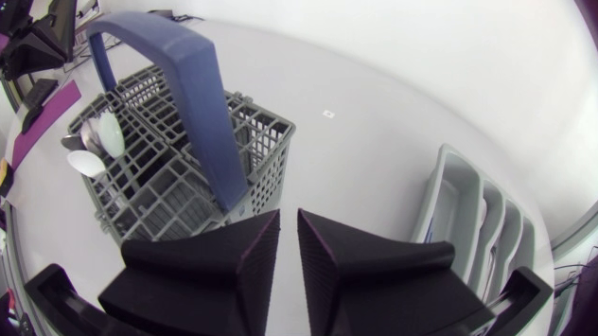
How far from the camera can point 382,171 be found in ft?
0.993

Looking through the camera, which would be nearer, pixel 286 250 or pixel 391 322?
pixel 391 322

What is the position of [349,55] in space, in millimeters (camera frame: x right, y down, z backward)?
(145, -313, -533)

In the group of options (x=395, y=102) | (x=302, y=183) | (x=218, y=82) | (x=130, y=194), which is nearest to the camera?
(x=218, y=82)

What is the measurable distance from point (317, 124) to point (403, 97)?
254 millimetres

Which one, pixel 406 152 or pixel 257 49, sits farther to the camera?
pixel 257 49

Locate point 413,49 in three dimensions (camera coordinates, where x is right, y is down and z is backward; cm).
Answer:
(29.0, -29.1, -42.5)

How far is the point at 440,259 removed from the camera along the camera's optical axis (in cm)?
4.1

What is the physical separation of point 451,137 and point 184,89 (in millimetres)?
497

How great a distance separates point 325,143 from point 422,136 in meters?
0.206

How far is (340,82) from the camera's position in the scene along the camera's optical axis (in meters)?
0.435

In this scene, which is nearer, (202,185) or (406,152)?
(202,185)

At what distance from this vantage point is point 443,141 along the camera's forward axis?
14.59 inches

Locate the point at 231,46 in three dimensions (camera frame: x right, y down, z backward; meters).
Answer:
(-0.183, -0.330, -0.500)

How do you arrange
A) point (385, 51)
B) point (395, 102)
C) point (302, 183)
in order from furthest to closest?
point (385, 51)
point (395, 102)
point (302, 183)

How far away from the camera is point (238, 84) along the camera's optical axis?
1.278 ft

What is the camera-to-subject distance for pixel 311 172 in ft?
0.940

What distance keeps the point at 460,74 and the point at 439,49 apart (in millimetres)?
82

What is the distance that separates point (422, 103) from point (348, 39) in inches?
10.28

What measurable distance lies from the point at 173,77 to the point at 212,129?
0.027 meters

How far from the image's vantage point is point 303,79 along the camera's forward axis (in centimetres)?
42.5

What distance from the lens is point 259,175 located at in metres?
0.132

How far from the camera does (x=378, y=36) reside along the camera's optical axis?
17.70 inches
